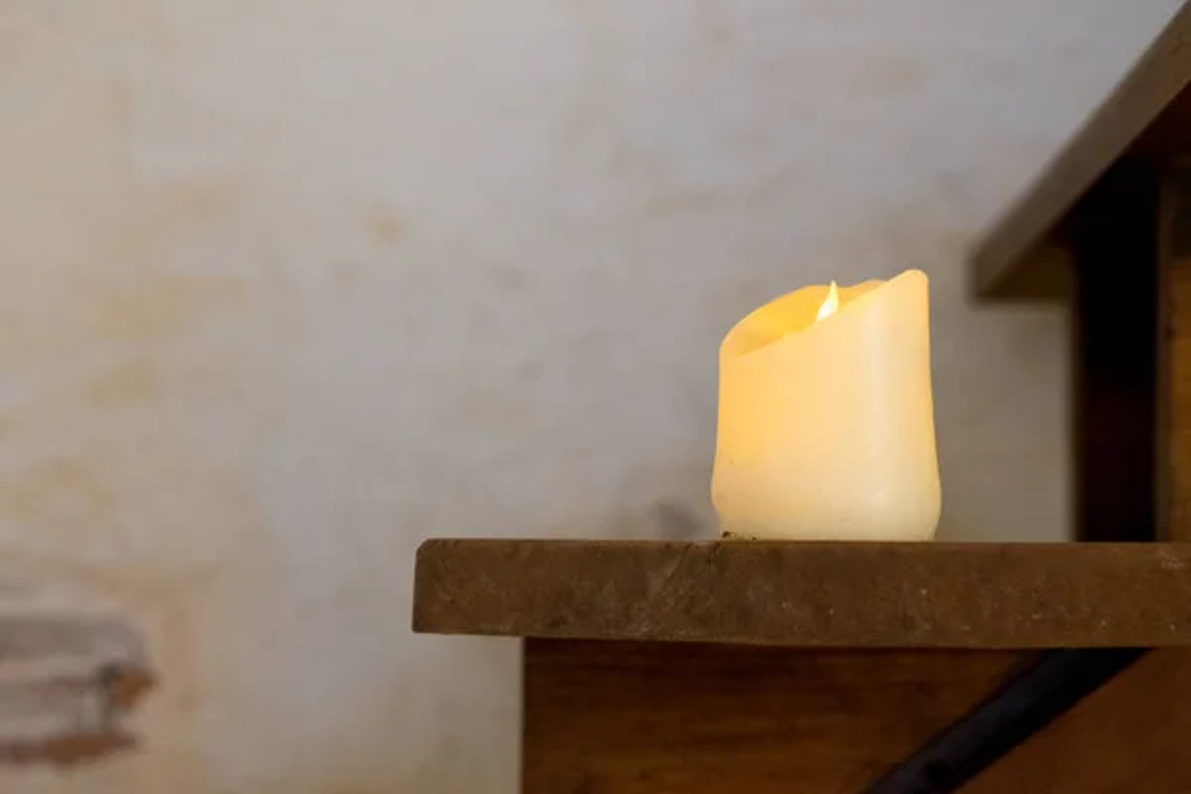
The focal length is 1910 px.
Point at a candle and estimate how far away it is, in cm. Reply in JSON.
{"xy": [830, 417], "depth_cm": 64.9}
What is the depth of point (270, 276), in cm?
93.5
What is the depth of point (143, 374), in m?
0.929
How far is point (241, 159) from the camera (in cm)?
94.6
